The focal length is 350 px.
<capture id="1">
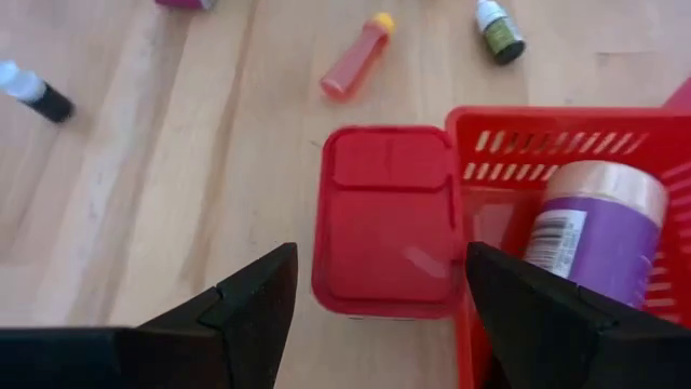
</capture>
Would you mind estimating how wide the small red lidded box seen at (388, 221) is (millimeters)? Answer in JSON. {"estimate_mm": 45}
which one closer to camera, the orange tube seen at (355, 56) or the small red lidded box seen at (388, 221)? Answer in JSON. {"estimate": "small red lidded box"}
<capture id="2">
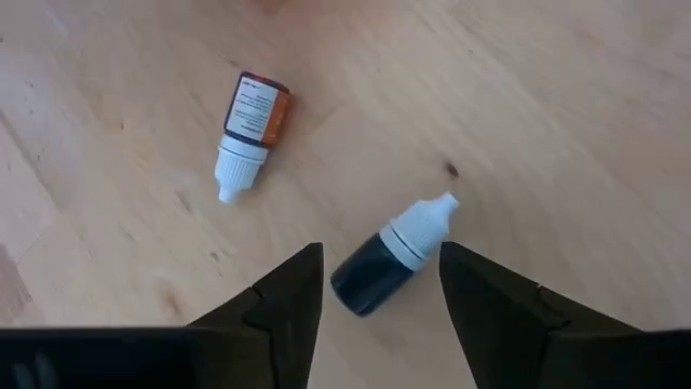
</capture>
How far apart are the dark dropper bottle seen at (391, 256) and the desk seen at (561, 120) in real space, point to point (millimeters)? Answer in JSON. {"estimate_mm": 69}
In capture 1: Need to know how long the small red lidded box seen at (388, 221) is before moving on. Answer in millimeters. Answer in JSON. {"estimate_mm": 65}
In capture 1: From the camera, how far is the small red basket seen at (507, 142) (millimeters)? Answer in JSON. {"estimate_mm": 163}
